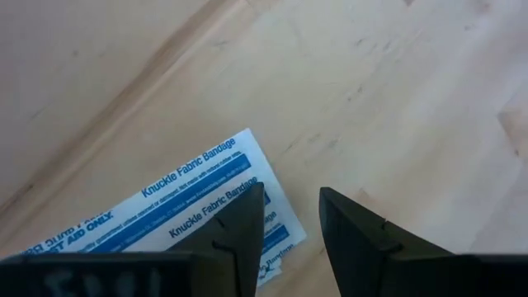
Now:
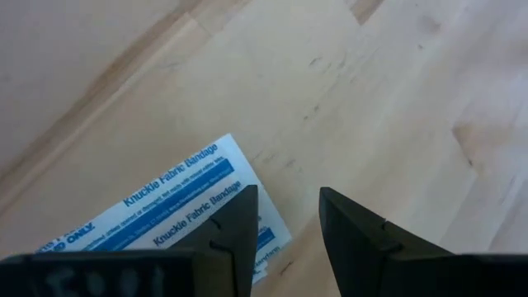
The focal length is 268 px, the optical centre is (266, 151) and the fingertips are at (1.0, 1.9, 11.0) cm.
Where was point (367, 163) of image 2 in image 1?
[404, 152]
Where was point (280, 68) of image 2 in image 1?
[324, 49]
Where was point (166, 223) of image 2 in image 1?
[182, 215]
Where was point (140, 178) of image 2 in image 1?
[162, 169]
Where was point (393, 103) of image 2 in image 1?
[436, 88]
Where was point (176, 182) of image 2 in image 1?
[194, 175]
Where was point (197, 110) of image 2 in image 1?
[235, 95]
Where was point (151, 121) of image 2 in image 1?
[189, 106]
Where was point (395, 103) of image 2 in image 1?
[439, 88]
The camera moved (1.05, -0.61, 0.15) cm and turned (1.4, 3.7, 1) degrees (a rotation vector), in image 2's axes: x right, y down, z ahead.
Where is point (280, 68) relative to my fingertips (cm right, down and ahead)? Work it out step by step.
Same point in image 1: (324, 49)
Lens distortion: small
Corrected for the turn = (324, 49) rotated by (-1.4, -3.7, -1) degrees = (304, 57)
Parallax in x = 304 - 280 = 24 px
Pixels from centre = 304 - 266 = 38 px
Depth = (focal length * move right - pixels from centre * move ahead) / parallax = (268 * 1.05 - 38 * 0.15) / 24 = (281.4 - 5.7) / 24 = 275.7 / 24 = 11.5 cm
Right of the camera = (x - centre x) * depth / focal length = (280 - 266) * 11.5 / 268 = 0.6 cm
Down from the camera = (y - centre y) * depth / focal length = (68 - 151) * 11.5 / 268 = -3.6 cm
Offset = (right, down, depth) - fingertips = (0.6, -3.6, 11.5) - (1.0, 1.9, 11.0) = (-0.4, -5.5, 0.5) cm
If I closed now, would that point be between the fingertips? no
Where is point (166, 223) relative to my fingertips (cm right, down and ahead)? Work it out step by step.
Same point in image 1: (182, 215)
Lens distortion: small
Corrected for the turn = (182, 215) rotated by (-1.4, -3.7, -1) degrees = (163, 225)
Parallax in x = 163 - 166 = -3 px, too small to triangulate
Depth by eye ~ 10.0 cm
Right of the camera = (x - centre x) * depth / focal length = (166 - 266) * 10.0 / 268 = -3.7 cm
Down from the camera = (y - centre y) * depth / focal length = (223 - 151) * 10.0 / 268 = 2.7 cm
Offset = (right, down, depth) - fingertips = (-3.7, 2.7, 10.0) - (1.0, 1.9, 11.0) = (-4.7, 0.8, -1.0) cm
If I closed now, would that point be between the fingertips? maybe
